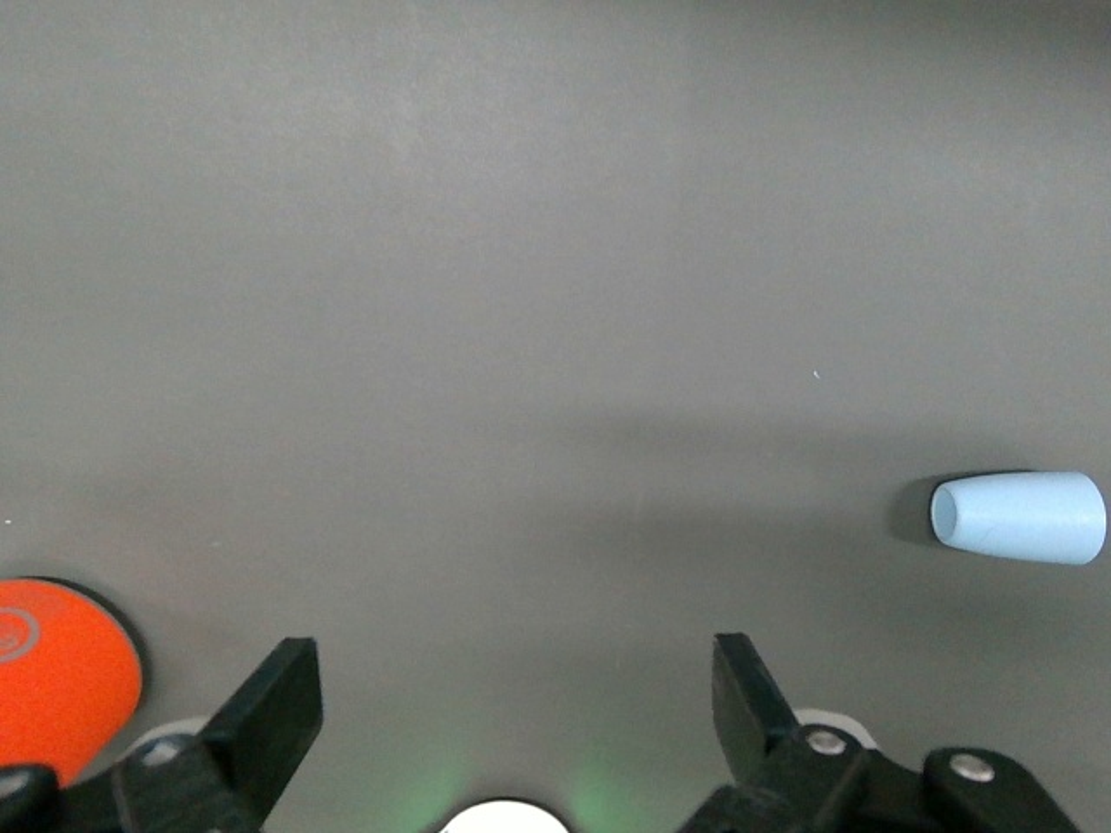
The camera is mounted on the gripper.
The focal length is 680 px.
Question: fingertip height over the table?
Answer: 41.7 centimeters

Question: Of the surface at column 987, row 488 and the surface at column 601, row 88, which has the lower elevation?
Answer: the surface at column 601, row 88

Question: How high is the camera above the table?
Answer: 56.0 centimeters

